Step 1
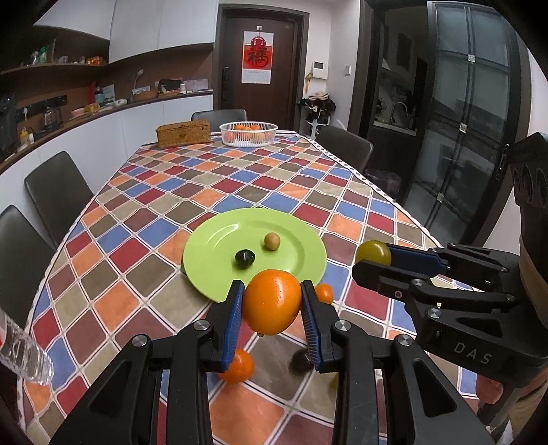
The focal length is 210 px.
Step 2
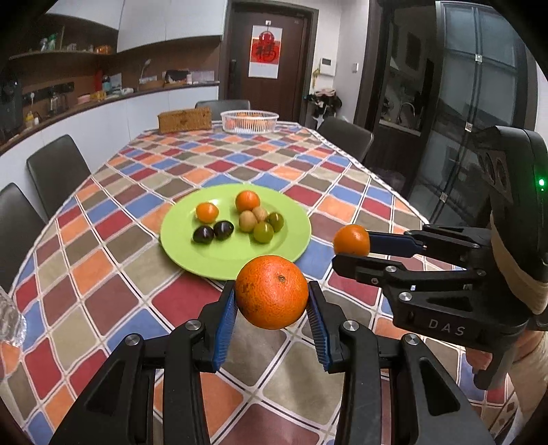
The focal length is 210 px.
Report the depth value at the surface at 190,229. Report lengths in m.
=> 0.296 metres
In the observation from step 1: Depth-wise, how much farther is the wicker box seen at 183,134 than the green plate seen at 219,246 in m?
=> 0.478 metres
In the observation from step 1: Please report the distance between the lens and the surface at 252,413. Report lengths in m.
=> 0.153 metres
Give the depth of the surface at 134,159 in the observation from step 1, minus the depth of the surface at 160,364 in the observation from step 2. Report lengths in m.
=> 0.669 metres
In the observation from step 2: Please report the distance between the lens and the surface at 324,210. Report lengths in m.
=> 0.381 metres
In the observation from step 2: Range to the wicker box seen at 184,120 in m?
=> 0.795 metres
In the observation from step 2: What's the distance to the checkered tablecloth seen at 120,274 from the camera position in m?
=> 0.223 metres
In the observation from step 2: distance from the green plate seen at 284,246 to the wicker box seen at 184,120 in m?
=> 0.846 metres
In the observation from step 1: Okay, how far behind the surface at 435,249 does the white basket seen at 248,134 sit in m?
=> 0.682 metres
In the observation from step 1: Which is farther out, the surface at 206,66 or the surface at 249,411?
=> The surface at 206,66
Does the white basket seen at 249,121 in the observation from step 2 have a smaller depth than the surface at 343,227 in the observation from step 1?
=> No
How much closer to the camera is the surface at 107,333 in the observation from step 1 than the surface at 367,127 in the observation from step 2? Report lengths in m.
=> 1.516 metres
